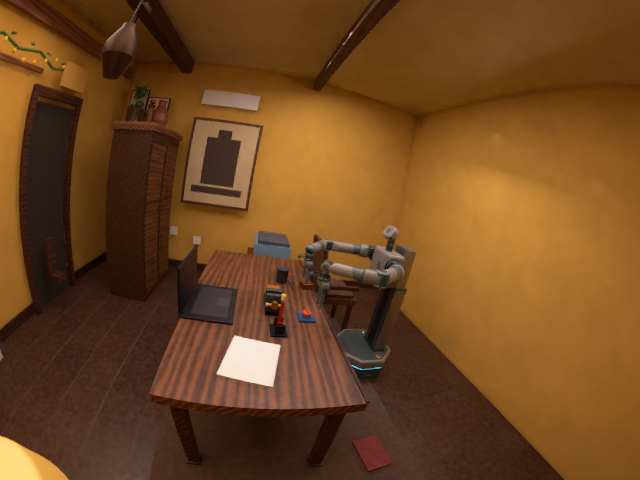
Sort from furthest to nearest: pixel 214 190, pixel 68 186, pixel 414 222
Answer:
pixel 414 222
pixel 214 190
pixel 68 186

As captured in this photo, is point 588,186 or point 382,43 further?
point 382,43

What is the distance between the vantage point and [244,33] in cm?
204.5

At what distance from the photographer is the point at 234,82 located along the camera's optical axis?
10.054 feet

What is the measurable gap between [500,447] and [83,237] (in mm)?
5295

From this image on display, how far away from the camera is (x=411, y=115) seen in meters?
3.803

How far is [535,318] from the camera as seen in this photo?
63.01 inches

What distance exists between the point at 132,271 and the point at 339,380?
2578 millimetres

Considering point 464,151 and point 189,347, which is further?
point 464,151

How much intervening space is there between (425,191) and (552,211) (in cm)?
210.4

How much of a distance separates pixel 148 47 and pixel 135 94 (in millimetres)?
725

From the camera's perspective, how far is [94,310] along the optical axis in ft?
6.239

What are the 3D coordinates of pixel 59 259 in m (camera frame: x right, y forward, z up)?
(-3.121, 1.824, -0.234)

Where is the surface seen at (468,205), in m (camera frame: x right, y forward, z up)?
(1.815, 2.673, 0.422)

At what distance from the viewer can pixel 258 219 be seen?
3715 millimetres

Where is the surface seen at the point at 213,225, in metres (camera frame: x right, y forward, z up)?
(-1.621, 3.575, 0.221)

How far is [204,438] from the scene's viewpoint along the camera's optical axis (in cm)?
115.6

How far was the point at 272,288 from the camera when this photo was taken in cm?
164.3

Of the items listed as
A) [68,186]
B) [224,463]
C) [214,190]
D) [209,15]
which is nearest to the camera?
[224,463]

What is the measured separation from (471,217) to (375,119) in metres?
2.207

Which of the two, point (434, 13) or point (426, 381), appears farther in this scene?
point (426, 381)

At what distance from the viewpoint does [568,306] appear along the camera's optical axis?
1293 mm

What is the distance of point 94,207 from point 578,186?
5.650 meters
